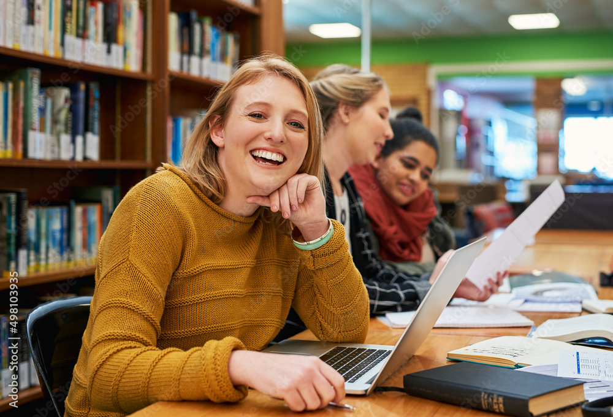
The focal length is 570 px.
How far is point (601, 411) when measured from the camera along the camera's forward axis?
0.69m

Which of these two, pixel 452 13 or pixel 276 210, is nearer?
pixel 276 210

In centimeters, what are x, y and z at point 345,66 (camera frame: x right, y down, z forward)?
(14, -50, 202)

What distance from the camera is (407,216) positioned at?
2.29 meters

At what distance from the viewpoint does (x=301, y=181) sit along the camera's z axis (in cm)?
116

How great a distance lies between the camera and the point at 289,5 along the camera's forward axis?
280 inches

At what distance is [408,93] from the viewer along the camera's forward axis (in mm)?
8727

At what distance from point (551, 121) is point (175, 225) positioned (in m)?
8.82

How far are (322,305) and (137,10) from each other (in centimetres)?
188

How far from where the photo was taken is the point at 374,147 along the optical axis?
194 centimetres

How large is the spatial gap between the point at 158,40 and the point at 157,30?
4cm

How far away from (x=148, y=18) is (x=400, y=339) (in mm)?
2224

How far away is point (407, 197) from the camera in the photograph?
2.29 metres

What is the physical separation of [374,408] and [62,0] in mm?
2046

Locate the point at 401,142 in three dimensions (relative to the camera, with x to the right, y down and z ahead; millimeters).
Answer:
(382, -264, 2285)

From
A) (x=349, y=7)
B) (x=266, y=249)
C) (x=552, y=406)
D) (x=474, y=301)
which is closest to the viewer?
(x=552, y=406)

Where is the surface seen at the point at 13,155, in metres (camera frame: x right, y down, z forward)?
(-1.07, -0.19, 2.09)

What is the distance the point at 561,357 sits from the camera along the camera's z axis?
3.38 feet

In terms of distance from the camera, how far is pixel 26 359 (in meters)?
2.19

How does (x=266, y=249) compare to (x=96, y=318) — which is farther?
(x=266, y=249)

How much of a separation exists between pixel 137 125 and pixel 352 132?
1.22 metres

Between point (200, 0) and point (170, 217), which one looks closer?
point (170, 217)

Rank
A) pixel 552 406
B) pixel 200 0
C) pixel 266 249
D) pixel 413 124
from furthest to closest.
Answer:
pixel 200 0
pixel 413 124
pixel 266 249
pixel 552 406
